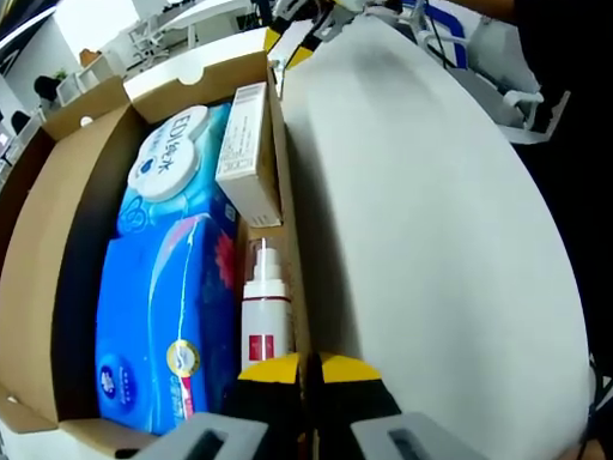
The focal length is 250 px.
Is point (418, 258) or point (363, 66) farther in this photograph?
point (363, 66)

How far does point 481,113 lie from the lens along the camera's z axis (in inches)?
10.22

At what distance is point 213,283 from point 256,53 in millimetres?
201

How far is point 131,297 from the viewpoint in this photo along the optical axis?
0.122 meters

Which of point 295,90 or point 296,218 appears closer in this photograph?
point 296,218

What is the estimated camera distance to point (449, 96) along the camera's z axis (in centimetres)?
28.1

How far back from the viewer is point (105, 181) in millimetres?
160

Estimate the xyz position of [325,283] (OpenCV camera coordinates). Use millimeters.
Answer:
(13, 38, 176)

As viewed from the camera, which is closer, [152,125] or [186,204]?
[186,204]

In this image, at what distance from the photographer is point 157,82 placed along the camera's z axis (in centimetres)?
43.4

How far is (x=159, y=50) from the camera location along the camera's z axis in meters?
2.441

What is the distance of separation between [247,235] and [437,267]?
5.84 inches

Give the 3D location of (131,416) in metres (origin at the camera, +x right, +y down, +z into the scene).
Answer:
(-0.099, 0.102, 0.085)

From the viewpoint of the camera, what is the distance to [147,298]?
0.393 feet

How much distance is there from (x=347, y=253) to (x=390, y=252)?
33mm

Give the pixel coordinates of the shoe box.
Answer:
(284, 189)

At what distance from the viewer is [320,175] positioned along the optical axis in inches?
8.83

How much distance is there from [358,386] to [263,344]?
0.222 ft
